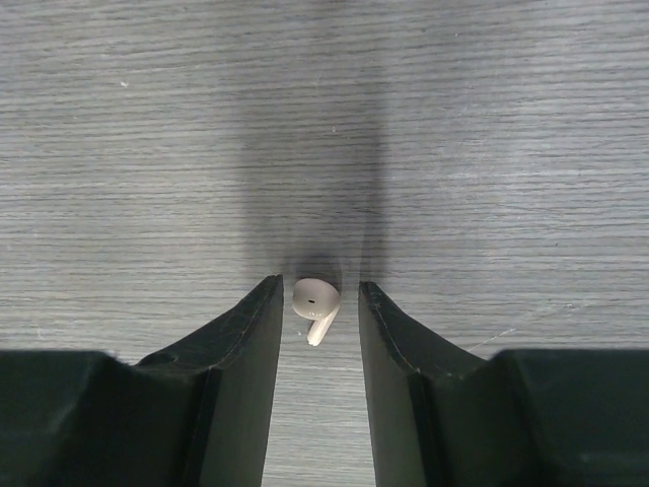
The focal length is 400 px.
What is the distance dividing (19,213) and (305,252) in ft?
0.369

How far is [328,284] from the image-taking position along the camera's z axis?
0.488 ft

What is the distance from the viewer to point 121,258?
0.516 ft

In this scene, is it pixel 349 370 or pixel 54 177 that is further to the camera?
pixel 349 370

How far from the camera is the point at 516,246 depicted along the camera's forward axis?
0.141 m

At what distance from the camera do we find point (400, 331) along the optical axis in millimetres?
93

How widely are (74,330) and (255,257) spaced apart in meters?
0.095

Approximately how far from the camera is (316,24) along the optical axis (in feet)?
0.382

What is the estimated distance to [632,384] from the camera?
0.032 meters

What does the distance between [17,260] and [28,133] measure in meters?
0.056

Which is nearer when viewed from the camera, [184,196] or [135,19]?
[135,19]

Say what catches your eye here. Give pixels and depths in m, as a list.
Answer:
- table [507,122]: 0.123 m
- bud [315,300]: 0.148 m

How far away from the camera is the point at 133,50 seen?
0.124m

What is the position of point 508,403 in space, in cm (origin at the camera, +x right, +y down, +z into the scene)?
(1.6, 1.4, 3.4)

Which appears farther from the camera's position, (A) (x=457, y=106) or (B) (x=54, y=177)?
(B) (x=54, y=177)

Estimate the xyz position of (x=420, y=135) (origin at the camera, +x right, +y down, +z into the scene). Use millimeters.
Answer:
(30, -35, 127)

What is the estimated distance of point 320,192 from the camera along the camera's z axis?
13.8cm

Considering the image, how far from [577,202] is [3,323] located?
24.0cm
